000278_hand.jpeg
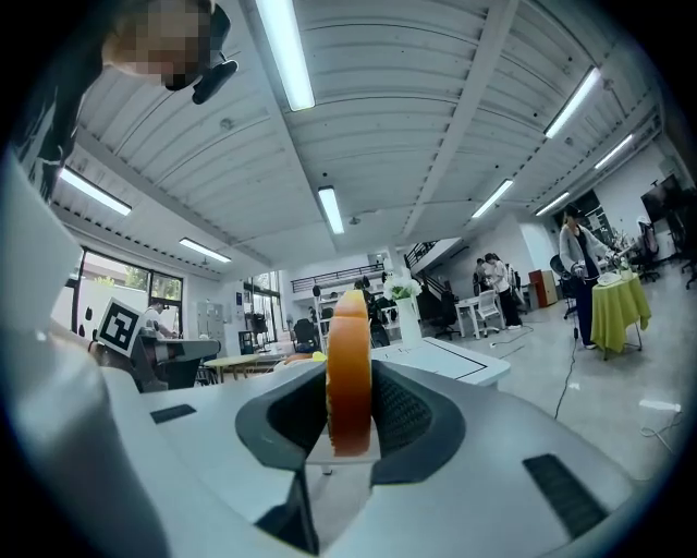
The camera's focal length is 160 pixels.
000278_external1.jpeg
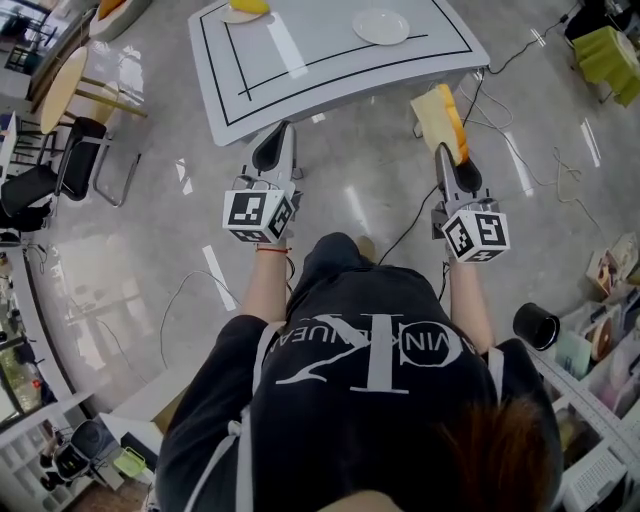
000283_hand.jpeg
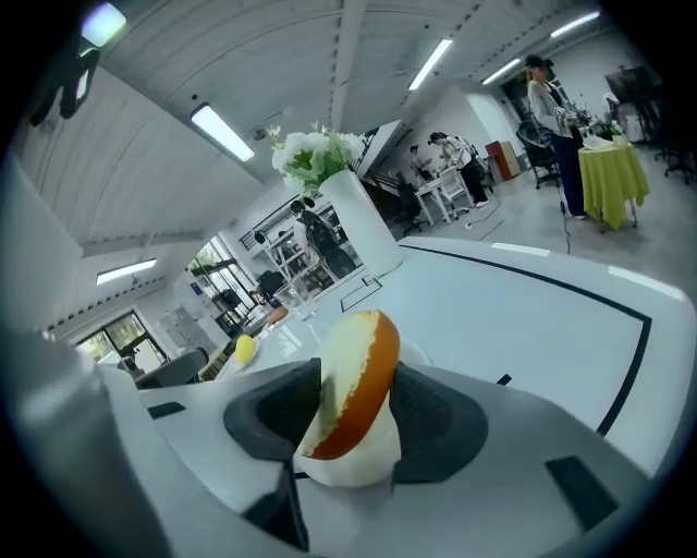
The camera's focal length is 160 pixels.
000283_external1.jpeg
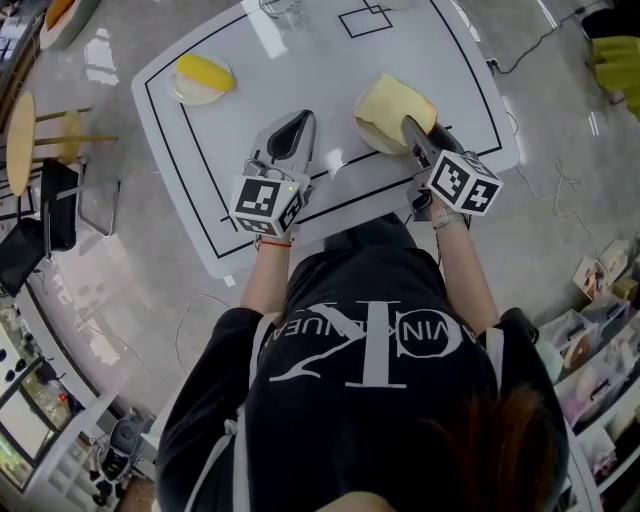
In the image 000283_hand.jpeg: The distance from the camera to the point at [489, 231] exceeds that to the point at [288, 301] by 1.3 m.
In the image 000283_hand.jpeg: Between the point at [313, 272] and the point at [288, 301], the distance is 2.7 m.
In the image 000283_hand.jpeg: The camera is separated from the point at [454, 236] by 2.1 m.
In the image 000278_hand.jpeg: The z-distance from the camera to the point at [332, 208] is 2.2 m.
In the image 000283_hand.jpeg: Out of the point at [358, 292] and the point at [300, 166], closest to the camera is the point at [300, 166].
